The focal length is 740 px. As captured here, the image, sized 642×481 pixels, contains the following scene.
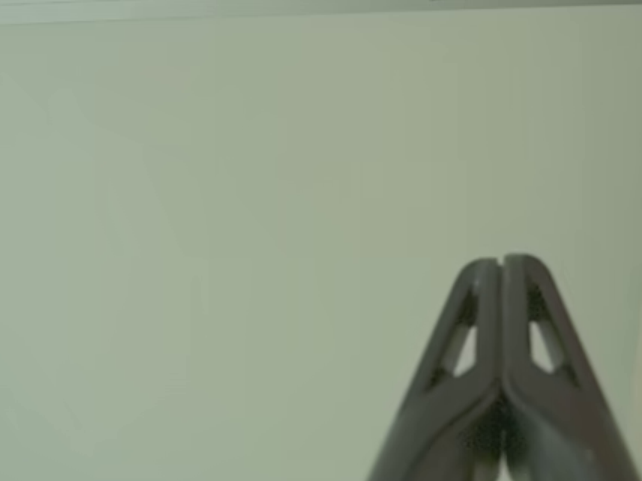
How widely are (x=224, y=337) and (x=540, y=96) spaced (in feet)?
1.538

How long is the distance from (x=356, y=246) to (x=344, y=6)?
267 mm

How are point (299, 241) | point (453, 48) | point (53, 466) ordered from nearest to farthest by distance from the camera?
1. point (453, 48)
2. point (299, 241)
3. point (53, 466)

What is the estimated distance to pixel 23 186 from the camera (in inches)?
32.88

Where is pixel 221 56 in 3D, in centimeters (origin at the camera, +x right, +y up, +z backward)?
(-9.4, 17.9, -74.0)

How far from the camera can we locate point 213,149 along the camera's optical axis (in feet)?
2.597

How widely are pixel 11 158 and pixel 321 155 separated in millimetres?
311

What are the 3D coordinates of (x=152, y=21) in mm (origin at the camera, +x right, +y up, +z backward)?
(-155, 206, -728)

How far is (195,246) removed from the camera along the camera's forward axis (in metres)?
0.858

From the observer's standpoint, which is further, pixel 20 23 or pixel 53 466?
pixel 53 466

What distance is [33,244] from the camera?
874mm

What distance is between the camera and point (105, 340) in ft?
3.084

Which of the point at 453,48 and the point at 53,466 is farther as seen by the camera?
the point at 53,466

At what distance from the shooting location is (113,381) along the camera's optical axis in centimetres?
97.4

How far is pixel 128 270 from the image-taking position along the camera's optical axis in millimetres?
882

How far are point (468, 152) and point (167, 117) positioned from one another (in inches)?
12.05

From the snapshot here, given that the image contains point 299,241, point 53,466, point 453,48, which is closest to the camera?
point 453,48

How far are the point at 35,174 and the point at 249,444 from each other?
0.433m

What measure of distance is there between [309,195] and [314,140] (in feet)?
0.213

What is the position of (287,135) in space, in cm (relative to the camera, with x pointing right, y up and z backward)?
(-3.3, 10.8, -77.7)

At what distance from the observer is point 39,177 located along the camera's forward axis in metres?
0.830

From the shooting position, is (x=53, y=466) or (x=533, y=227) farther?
(x=53, y=466)

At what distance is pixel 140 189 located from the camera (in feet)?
2.705
